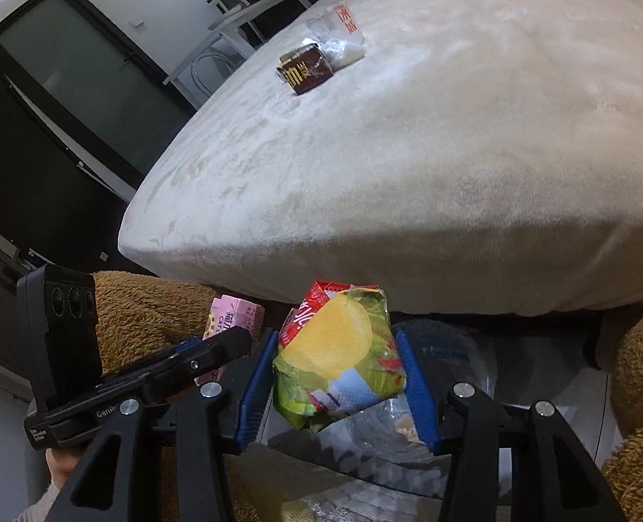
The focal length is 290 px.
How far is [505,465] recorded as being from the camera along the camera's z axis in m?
0.21

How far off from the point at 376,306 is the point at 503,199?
0.341 feet

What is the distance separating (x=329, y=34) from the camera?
31.6 cm

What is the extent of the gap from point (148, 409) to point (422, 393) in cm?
8.6

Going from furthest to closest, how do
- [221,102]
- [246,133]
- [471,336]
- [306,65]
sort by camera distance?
[221,102], [471,336], [246,133], [306,65]

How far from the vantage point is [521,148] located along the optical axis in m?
0.13

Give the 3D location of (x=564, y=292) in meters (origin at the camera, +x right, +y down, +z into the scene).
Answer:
(0.196, 0.025, 0.168)

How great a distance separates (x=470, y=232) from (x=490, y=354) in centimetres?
31.3

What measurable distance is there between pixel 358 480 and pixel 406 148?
1.633 feet

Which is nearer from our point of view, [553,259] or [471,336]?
[553,259]

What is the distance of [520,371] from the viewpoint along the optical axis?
0.41 m

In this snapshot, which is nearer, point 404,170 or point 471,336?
point 404,170

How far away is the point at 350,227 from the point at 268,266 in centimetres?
12.0

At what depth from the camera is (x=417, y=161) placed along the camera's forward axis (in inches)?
6.93

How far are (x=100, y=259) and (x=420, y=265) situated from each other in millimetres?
1369

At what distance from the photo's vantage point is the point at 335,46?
277 mm

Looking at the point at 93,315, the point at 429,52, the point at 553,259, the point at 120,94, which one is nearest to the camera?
the point at 553,259

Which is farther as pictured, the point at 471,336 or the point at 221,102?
the point at 221,102

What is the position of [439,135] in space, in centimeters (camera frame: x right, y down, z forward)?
(7.9, -8.5, 16.8)

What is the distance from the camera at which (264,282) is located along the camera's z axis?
342 millimetres

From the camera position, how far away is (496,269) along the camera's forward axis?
0.584 feet

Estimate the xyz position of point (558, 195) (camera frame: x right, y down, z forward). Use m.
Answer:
(0.136, -0.039, 0.120)

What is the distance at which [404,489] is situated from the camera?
418 mm
